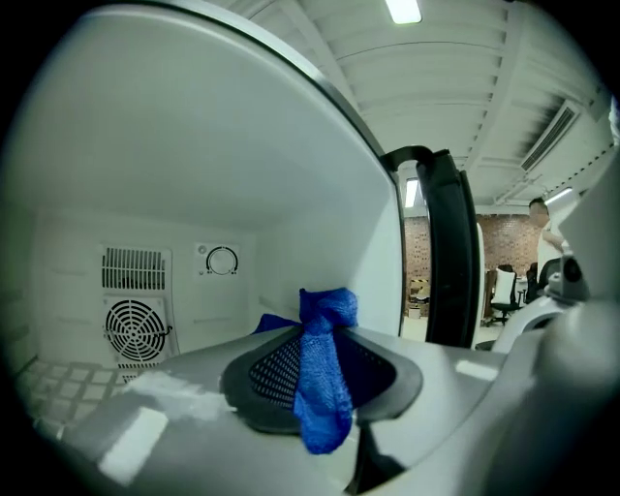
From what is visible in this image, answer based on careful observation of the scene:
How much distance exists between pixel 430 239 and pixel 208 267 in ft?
0.817

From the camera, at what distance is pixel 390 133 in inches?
60.63

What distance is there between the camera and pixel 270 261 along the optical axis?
19.1 centimetres

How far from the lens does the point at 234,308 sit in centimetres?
19.5

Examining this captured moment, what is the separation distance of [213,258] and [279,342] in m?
0.164

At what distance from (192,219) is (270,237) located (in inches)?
4.11

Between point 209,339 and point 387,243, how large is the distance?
0.248 meters

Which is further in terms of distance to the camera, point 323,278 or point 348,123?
point 323,278

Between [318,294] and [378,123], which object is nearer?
[318,294]

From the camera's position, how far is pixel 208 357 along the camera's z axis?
51 millimetres

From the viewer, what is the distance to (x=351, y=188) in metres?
0.090

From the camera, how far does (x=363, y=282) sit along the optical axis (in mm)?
102

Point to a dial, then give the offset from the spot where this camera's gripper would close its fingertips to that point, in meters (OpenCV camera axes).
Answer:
(221, 261), offset (-0.143, -0.040, 0.079)

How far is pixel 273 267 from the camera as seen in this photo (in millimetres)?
184

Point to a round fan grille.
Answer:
(133, 328)

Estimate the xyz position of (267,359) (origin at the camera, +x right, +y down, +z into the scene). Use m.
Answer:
(-0.026, 0.059, 0.066)

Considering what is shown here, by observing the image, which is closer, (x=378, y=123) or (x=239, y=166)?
(x=239, y=166)

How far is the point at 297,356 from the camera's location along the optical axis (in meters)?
0.096

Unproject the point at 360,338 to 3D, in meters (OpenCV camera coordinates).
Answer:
(0.029, 0.055, 0.083)
